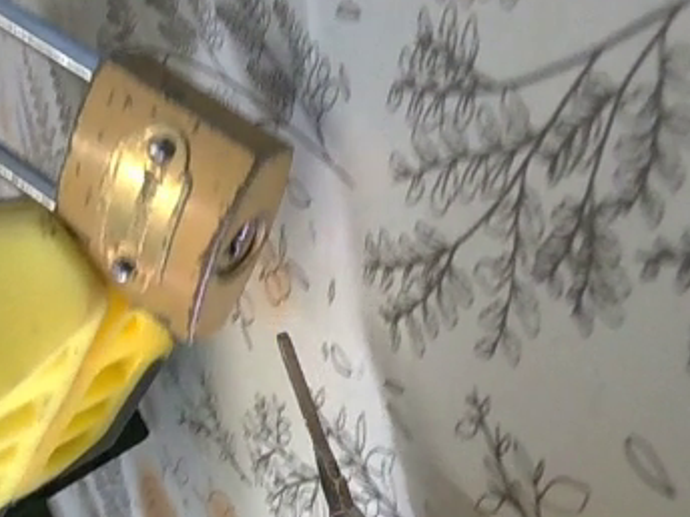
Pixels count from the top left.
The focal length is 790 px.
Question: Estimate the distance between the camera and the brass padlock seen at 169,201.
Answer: 0.098 metres

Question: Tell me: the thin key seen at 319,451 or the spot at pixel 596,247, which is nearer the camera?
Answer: The spot at pixel 596,247

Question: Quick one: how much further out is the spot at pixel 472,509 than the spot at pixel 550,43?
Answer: 0.020 metres

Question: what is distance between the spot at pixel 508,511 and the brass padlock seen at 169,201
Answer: 0.054 metres

